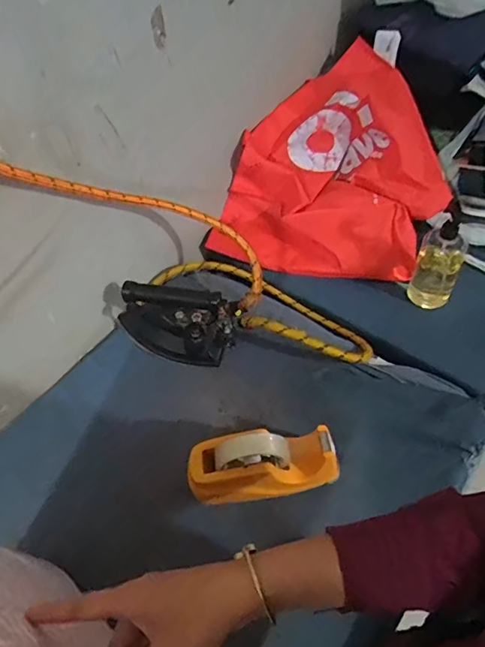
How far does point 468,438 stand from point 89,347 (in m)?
0.61

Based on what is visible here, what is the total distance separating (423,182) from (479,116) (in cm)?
20.6

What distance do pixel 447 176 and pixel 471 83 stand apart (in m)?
0.18

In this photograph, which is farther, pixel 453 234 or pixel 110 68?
pixel 453 234

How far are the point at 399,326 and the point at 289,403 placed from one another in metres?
0.32

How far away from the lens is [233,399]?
75.6 centimetres

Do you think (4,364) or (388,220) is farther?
(388,220)

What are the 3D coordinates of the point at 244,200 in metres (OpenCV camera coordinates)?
(0.004, -0.246, 0.953)

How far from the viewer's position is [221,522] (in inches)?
26.12

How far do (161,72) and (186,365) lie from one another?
43.8cm

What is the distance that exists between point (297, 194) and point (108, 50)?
1.452 feet

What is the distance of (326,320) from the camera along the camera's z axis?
876mm

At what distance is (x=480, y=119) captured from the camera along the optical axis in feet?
3.17

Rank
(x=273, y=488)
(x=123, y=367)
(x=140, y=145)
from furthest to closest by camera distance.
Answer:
(x=123, y=367) → (x=140, y=145) → (x=273, y=488)

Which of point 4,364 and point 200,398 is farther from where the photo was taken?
point 200,398

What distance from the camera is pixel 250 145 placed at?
0.90 m

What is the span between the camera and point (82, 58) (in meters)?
0.57

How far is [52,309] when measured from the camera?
0.72 meters

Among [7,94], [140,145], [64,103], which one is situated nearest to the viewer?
[7,94]

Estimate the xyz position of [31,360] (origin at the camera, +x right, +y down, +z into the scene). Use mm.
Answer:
(-322, 57, 728)

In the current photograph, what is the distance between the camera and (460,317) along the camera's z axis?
948mm

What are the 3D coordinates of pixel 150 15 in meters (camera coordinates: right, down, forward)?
(-0.118, -0.396, 0.614)

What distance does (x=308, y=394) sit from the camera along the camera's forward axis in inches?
29.24
